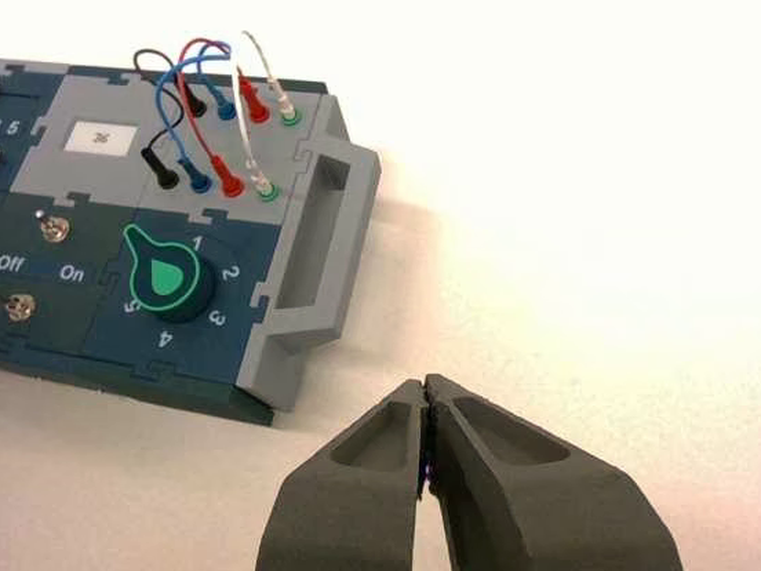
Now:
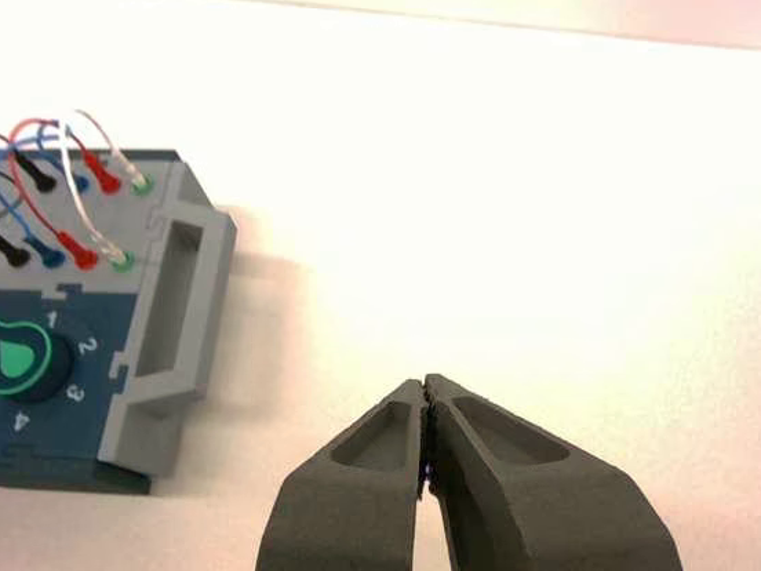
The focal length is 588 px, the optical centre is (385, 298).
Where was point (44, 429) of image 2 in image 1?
[187, 349]
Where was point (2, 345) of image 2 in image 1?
[153, 263]
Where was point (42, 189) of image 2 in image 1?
[194, 113]
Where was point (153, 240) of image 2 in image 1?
[299, 173]
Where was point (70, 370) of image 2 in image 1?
[213, 295]
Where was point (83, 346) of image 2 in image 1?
[226, 273]
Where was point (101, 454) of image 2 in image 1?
[239, 380]
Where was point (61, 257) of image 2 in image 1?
[209, 182]
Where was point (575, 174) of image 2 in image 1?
[744, 143]
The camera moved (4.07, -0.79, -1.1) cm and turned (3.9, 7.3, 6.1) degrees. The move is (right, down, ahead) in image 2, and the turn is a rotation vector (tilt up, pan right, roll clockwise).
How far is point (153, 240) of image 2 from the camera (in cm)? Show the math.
Same point in image 1: (299, 173)
Lens distortion: small
Corrected for the turn = (299, 173) rotated by (-3.9, -7.3, -6.1) degrees = (211, 225)
Parallax in x = 211 - 153 = 58 px
Pixels from centre = 211 - 385 = -174 px
Depth = (focal length × move right - pixels from centre × move ahead) / parallax = (588 × 4.07 - (-174) × (-1.1)) / 58 = (2393.16 - 191.4) / 58 = 2201.76 / 58 = 38.0 cm
